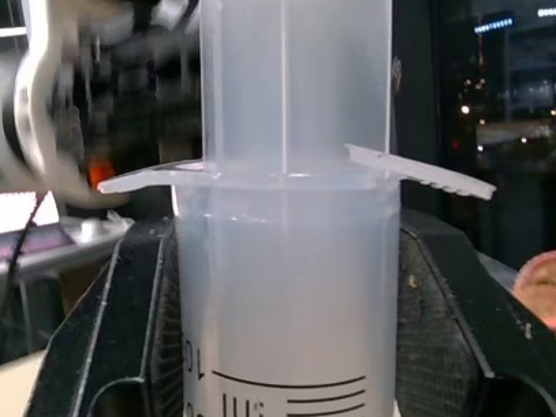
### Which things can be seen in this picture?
Syringe, black gripper fingers, white blurry object, bright screen, dark window with lights

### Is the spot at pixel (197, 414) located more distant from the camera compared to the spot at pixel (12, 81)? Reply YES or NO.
NO

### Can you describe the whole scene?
A large translucent plastic syringe stands upright between two black gripper fingers, with its flanges sticking out to either side. Behind it is a dim, cluttered room with a blurry white object at the upper left and a bright screen at the left edge. On the right, dark glass shows city lights at night.

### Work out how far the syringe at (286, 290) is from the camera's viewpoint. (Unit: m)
About 0.08 m

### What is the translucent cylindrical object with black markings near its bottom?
A plastic syringe

